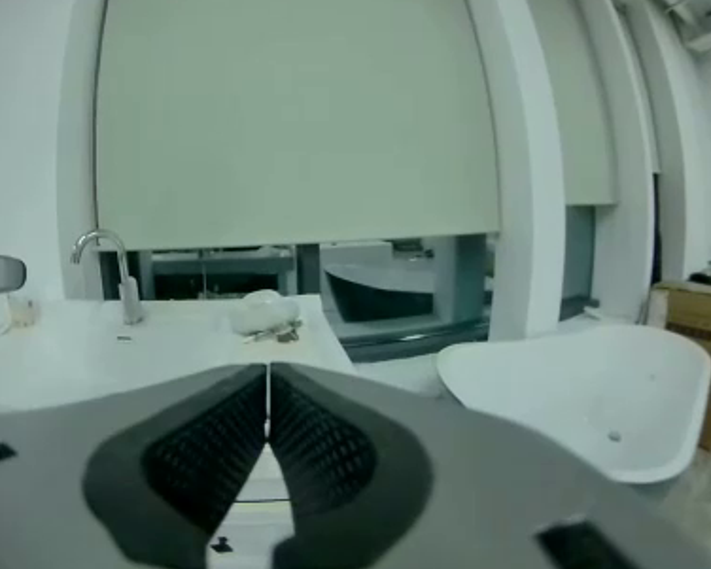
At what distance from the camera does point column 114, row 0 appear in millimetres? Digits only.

475

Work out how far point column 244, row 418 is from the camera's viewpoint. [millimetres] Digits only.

98

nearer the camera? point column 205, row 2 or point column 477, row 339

point column 205, row 2

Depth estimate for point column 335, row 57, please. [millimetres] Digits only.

804

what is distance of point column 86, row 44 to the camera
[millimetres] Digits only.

457

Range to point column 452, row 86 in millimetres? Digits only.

965

